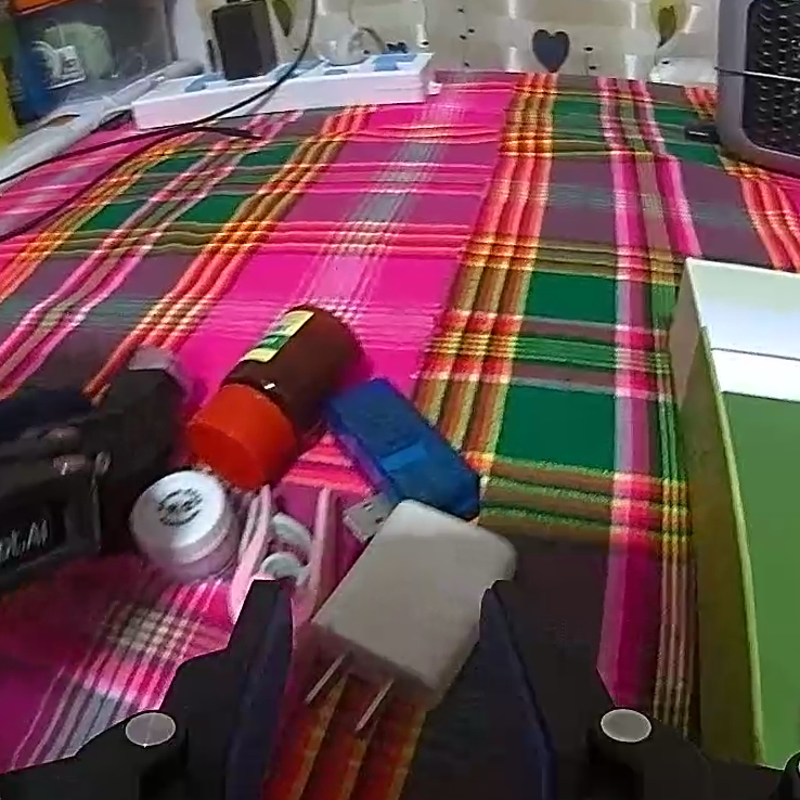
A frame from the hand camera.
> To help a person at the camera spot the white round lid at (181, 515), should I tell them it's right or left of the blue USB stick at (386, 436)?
Left.
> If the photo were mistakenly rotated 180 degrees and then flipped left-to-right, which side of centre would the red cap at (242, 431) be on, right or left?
Left.
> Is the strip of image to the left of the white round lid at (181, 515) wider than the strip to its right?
No.
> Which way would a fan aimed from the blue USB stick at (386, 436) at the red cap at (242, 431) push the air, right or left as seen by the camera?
Left.
